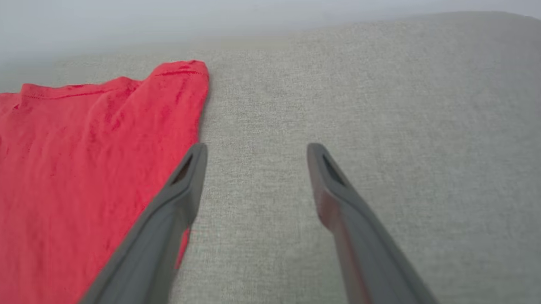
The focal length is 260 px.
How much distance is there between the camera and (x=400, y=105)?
23.8 cm

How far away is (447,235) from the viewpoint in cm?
18.5

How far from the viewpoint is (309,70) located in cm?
27.0

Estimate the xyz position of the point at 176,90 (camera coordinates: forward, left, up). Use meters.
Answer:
(0.259, 0.097, 0.064)

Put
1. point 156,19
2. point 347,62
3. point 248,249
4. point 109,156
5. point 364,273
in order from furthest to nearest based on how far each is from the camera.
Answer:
point 156,19
point 347,62
point 109,156
point 248,249
point 364,273

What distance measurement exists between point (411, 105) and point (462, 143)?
0.050 meters

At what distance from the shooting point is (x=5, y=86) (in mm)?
318

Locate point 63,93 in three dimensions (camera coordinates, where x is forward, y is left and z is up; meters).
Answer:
(0.289, 0.250, 0.070)

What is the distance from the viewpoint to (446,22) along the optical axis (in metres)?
0.305

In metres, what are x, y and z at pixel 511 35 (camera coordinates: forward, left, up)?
(0.284, -0.268, 0.129)

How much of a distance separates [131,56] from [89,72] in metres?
0.056

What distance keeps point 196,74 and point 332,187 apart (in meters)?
0.225

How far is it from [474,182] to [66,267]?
0.315 metres

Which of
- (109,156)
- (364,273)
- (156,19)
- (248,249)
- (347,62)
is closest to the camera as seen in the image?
(364,273)

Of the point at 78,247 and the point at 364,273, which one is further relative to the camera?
the point at 78,247

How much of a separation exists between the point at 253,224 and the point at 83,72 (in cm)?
30.1

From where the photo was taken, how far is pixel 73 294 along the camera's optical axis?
18.0 centimetres

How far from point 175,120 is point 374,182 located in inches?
7.26

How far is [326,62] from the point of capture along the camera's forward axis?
0.904ft

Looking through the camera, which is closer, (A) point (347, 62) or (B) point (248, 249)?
(B) point (248, 249)

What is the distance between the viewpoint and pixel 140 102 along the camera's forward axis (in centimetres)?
25.4

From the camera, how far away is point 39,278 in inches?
7.41

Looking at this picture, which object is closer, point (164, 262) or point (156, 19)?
point (164, 262)
